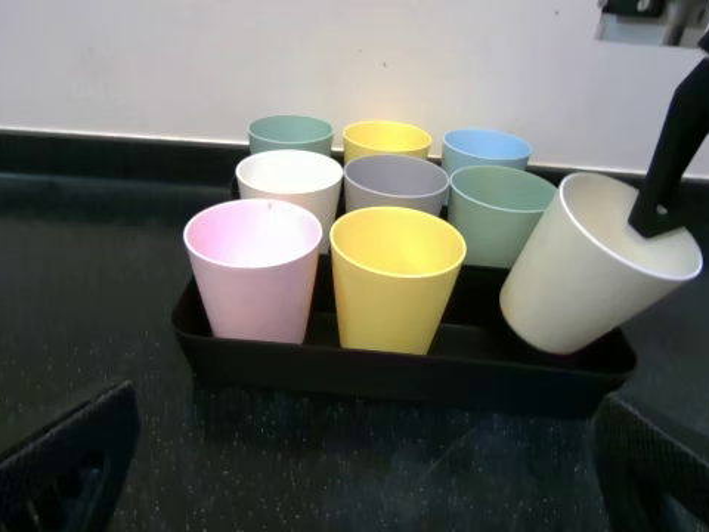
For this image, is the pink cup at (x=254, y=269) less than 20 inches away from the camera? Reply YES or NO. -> YES
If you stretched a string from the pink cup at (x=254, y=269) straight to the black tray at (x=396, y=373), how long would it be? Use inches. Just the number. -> 3.9
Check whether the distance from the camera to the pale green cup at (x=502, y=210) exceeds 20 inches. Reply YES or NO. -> NO
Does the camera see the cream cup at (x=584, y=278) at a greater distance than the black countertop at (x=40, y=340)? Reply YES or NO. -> NO
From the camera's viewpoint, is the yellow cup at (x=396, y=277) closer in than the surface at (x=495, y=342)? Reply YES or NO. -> YES
